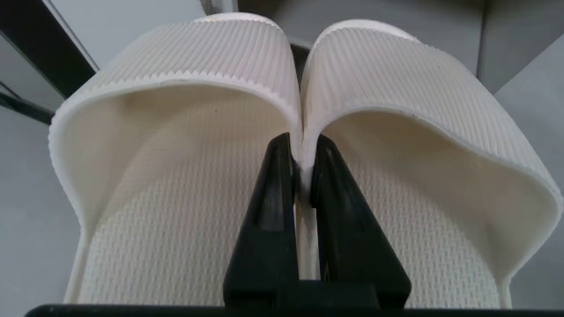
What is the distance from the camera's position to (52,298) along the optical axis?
0.784 metres

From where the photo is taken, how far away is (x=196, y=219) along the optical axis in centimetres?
18.8

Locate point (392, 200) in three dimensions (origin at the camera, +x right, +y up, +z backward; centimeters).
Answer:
(6.8, -2.7, -17.5)

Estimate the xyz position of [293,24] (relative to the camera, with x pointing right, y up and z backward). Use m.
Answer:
(0.022, 0.218, -0.471)

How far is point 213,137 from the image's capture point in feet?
0.678

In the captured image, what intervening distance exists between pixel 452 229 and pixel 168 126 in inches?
7.74

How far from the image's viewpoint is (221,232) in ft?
0.597

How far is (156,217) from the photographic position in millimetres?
189

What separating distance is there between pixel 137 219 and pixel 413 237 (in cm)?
17.4

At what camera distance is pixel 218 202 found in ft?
0.621

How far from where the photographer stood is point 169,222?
0.187m

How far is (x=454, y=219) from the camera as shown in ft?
0.554

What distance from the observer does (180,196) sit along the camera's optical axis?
0.195 m

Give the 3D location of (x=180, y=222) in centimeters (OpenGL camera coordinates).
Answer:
(-6.6, -4.3, -18.8)
